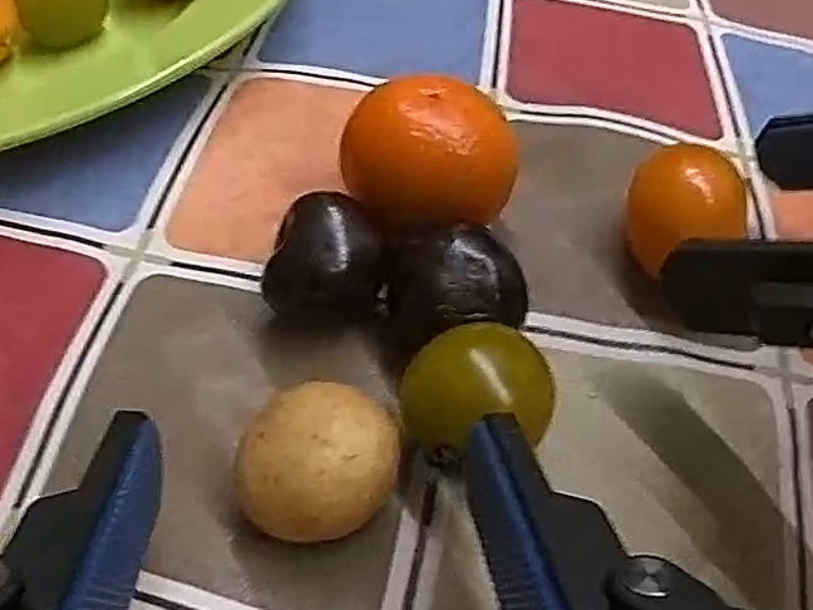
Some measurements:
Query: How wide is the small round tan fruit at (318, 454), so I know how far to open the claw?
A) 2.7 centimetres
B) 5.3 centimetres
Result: A)
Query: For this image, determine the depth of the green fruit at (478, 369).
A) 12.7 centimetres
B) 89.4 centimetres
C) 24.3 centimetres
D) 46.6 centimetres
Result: A)
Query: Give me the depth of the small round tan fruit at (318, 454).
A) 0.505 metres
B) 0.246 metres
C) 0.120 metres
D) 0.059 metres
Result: C)
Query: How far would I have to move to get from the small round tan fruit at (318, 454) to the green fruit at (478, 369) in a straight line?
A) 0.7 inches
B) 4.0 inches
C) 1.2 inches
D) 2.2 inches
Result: C)
